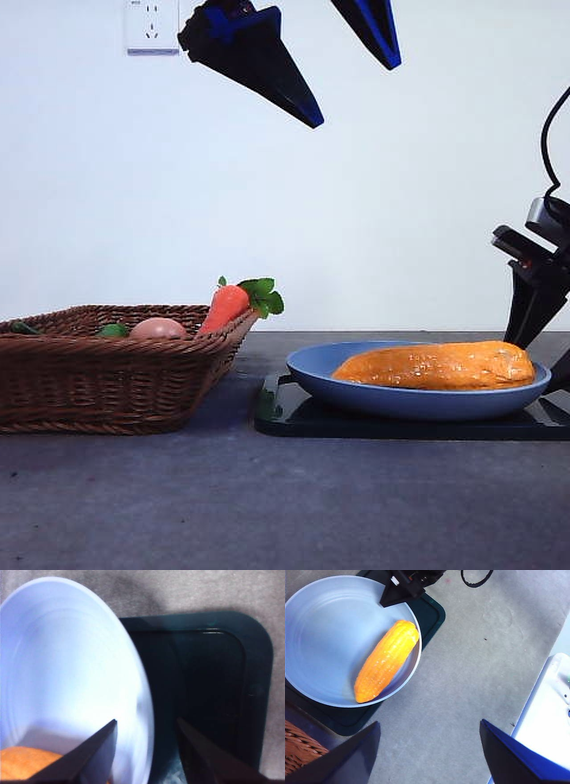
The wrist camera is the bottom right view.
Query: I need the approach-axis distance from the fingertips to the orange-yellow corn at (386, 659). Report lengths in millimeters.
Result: Roughly 169 millimeters.
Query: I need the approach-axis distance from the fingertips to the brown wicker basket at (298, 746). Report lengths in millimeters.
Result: Roughly 90 millimeters.
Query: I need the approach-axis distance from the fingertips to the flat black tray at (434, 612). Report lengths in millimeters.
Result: Roughly 287 millimeters.
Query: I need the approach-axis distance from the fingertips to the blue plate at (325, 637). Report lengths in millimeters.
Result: Roughly 213 millimeters.
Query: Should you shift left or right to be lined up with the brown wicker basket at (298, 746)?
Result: Left.
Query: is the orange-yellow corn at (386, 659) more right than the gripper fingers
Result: No.
